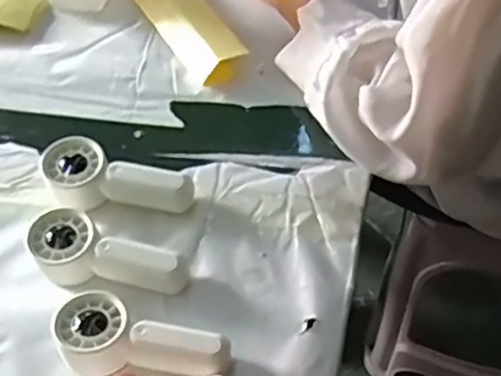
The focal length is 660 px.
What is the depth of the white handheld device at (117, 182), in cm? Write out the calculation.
Opposite edges: (40, 156), (187, 211)
Physical size ≈ 11.8 cm
Apparent size = √((187 - 40)² + (211 - 156)²) = 157 px
Distance = focal length × physical size / apparent size = 660 × 11.8 / 157 = 49.6 cm
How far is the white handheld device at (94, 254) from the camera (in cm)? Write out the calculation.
Opposite edges: (30, 224), (184, 289)
Physical size ≈ 11.5 cm
Apparent size = √((184 - 30)² + (289 - 224)²) = 167 px
Distance = focal length × physical size / apparent size = 660 × 11.5 / 167 = 45.4 cm
